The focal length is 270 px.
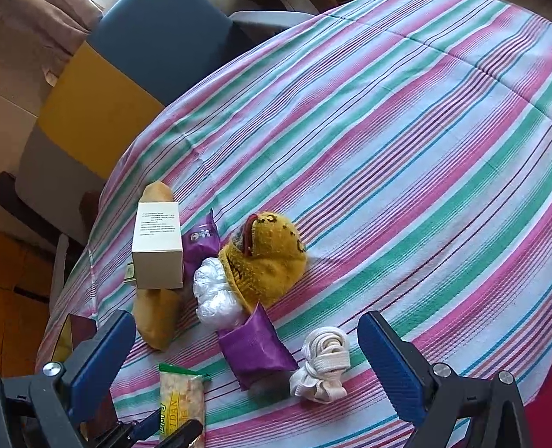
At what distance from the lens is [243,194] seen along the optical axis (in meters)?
0.29

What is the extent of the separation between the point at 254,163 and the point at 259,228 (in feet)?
0.44

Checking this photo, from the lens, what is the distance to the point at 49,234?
97.8 cm

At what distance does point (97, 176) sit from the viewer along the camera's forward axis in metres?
0.86

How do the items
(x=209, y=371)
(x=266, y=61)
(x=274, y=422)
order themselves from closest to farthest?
(x=274, y=422) → (x=209, y=371) → (x=266, y=61)

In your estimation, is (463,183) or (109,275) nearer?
(463,183)

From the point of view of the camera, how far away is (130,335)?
0.09m

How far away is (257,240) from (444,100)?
0.22 meters

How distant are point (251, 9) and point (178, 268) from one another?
1.17 metres

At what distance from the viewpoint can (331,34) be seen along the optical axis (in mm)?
334

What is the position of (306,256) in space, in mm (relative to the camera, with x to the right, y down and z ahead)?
(25, 26, 214)

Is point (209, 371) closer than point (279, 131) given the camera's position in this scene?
Yes

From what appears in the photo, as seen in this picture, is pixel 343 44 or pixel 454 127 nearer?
pixel 454 127

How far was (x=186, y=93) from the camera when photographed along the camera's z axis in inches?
16.46

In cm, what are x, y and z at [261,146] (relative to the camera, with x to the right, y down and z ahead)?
(-1.6, -9.2, 30.9)

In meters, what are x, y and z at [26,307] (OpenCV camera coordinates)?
(-1.319, 0.441, 0.901)

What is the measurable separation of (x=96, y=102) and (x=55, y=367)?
0.97 meters

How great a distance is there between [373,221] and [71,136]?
40.81 inches

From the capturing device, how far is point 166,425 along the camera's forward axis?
17.9 cm

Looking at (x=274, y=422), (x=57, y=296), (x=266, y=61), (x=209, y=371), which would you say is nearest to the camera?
(x=274, y=422)

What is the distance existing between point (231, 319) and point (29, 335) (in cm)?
144.0

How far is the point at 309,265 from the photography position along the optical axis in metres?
0.21

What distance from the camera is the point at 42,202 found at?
83.5 centimetres
